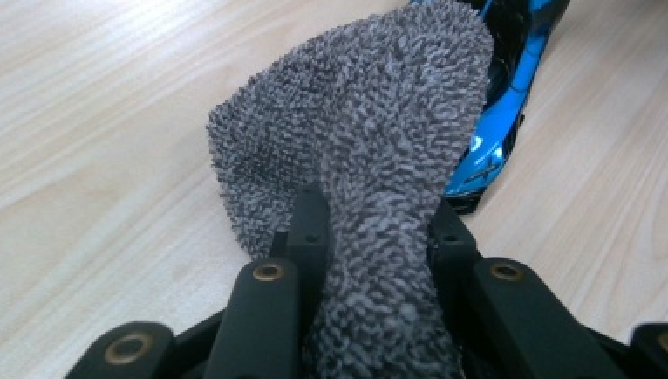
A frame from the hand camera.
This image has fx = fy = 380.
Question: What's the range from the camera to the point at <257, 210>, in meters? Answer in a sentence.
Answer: The z-distance from the camera to the point at <257, 210> is 0.115 m.

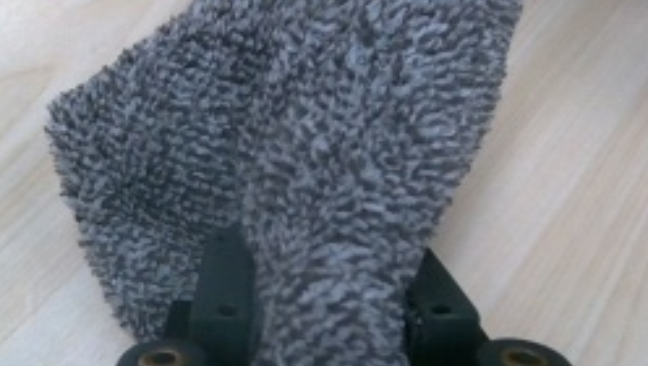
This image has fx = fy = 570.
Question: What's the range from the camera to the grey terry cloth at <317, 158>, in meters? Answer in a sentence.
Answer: The z-distance from the camera to the grey terry cloth at <317, 158> is 0.084 m.

